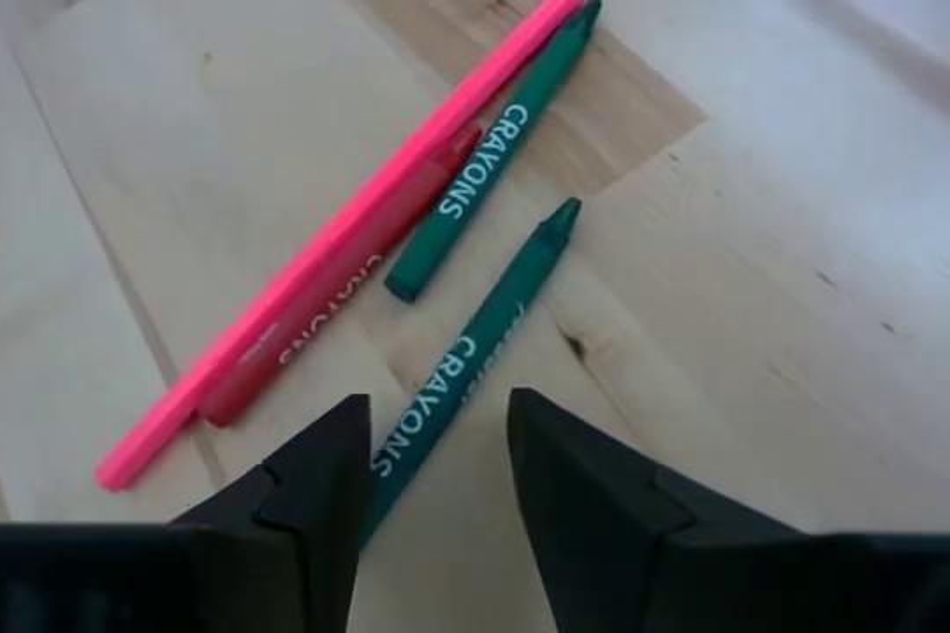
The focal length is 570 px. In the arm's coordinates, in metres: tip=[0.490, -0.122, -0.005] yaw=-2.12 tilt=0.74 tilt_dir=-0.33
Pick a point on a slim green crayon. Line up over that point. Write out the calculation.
Slim green crayon: at (435, 236)
Going straight down, the gripper lands at: (443, 421)
Offset right in the picture ≈ 0.001 m
Offset up in the picture ≈ 0.033 m
Picture right, in the arm's axes = (cos(yaw), sin(yaw)) = (cos(-2.12), sin(-2.12)) = (-0.522, -0.853)
Picture up, in the arm's axes = (-sin(yaw), cos(yaw)) = (0.853, -0.522)
Move = offset right × picture right + offset up × picture up = 0.001 × (-0.522, -0.853) + 0.033 × (0.853, -0.522) = (0.028, -0.018) m
New position = tip + move = (0.490, -0.122) + (0.028, -0.018) = (0.518, -0.140) m
Distance to move = √(0.028² + (-0.018)²) = 0.033 m
Lined up before moving (within 0.02 m)? 0.033 ≥ 0.02, so no
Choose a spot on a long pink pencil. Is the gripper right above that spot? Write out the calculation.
Long pink pencil: at (131, 456)
Going straight down, the gripper lands at: (443, 421)
Offset right in the picture ≈ -0.059 m
Offset up in the picture ≈ -0.005 m
Picture right, in the arm's axes = (cos(yaw), sin(yaw)) = (cos(-2.12), sin(-2.12)) = (-0.522, -0.853)
Picture up, in the arm's axes = (-sin(yaw), cos(yaw)) = (0.853, -0.522)
Move = offset right × picture right + offset up × picture up = -0.059 × (-0.522, -0.853) + (-0.005) × (0.853, -0.522) = (0.027, 0.053) m
New position = tip + move = (0.490, -0.122) + (0.027, 0.053) = (0.517, -0.069) m
Distance to move = √(0.027² + 0.053²) = 0.059 m
Lined up (within 0.02 m)? 0.059 ≥ 0.02, so no
